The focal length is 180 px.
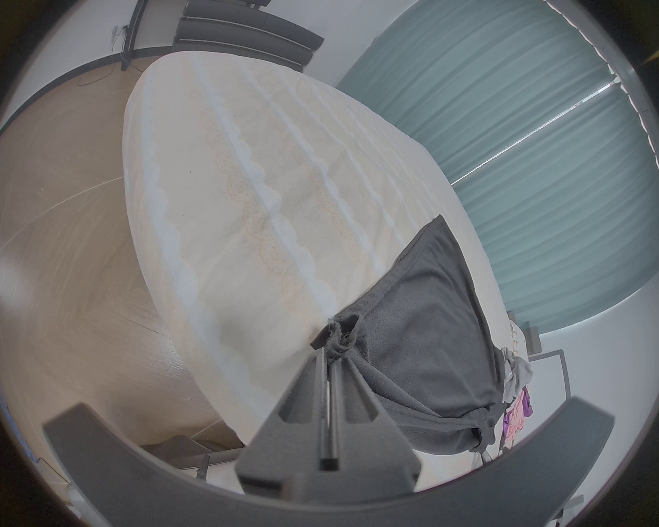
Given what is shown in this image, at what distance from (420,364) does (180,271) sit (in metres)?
0.229

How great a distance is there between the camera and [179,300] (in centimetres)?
8.4

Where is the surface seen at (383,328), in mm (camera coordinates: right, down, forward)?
(49, 58, 150)

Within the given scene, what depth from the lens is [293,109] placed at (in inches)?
7.97

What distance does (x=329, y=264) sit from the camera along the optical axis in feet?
0.475

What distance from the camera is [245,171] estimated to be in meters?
0.125

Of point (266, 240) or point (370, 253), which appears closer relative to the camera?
point (266, 240)

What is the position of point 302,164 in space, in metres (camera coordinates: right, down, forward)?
(-0.027, -0.100, 0.167)

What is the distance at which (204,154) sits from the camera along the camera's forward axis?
0.109m

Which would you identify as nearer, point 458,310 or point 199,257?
point 199,257

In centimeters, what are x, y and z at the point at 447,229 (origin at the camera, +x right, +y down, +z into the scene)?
(26.8, -7.7, 35.5)

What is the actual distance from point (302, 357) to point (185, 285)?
0.276ft

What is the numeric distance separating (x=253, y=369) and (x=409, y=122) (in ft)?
6.367

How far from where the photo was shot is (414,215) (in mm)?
295

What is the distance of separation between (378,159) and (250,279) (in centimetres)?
31.5

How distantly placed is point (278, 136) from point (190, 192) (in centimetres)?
11.6

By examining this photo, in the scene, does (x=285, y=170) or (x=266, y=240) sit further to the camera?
(x=285, y=170)

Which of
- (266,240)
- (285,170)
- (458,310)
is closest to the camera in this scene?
(266,240)

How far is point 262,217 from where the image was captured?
0.403 ft

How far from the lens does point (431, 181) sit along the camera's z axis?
0.547 m

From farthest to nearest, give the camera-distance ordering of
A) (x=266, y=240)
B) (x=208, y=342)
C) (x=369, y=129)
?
(x=369, y=129) → (x=266, y=240) → (x=208, y=342)

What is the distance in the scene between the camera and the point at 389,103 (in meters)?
1.291

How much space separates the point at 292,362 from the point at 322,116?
0.339 metres
